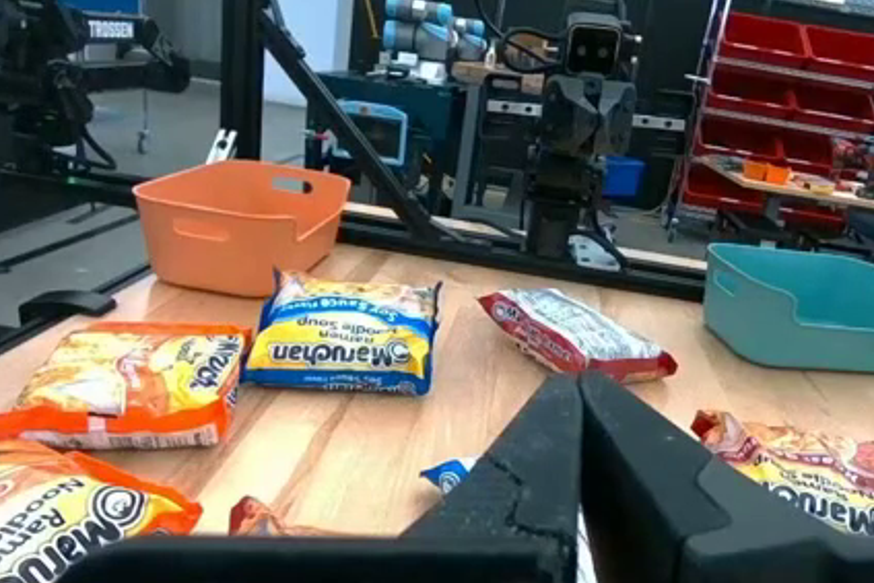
Question: How much is the width of the blue-and-yellow packet located at column 345, row 340?
Answer: 4.6 inches

Question: Hey, which is nearer the camera, the orange bin located at column 240, row 219 or the blue-and-yellow packet located at column 345, row 340?
Answer: the blue-and-yellow packet

